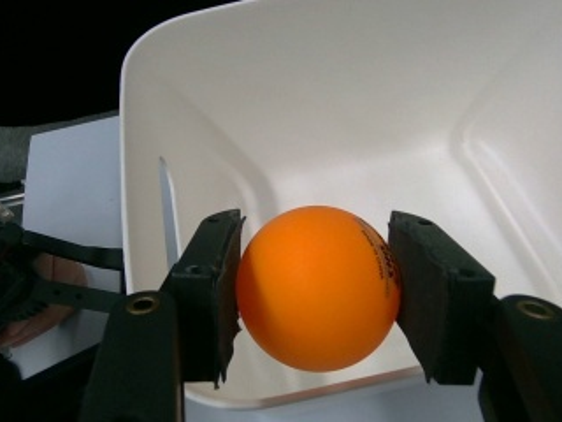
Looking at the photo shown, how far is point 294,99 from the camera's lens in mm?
254

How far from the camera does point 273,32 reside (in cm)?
21.1

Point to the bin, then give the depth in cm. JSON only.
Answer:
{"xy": [469, 106], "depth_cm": 29.1}

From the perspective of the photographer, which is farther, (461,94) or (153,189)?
(461,94)

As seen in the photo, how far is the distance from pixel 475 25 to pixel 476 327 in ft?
0.771

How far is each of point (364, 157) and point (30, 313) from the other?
0.245 metres

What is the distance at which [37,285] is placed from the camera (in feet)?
0.584

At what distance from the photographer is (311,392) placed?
0.101 metres

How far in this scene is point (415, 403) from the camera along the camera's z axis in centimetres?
22.9

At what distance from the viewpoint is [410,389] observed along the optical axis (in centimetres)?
23.3

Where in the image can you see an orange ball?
(318, 287)

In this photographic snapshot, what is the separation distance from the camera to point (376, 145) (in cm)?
30.6

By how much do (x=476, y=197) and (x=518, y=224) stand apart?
1.33 inches

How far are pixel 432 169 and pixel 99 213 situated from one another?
27.0cm

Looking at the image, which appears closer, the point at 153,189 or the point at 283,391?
the point at 153,189

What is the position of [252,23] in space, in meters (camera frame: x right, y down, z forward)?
(-0.015, -0.100, 0.202)

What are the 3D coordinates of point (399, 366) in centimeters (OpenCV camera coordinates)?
(7.3, 9.6, 23.7)

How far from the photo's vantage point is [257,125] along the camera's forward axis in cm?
26.3

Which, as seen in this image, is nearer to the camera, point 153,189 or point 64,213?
point 153,189
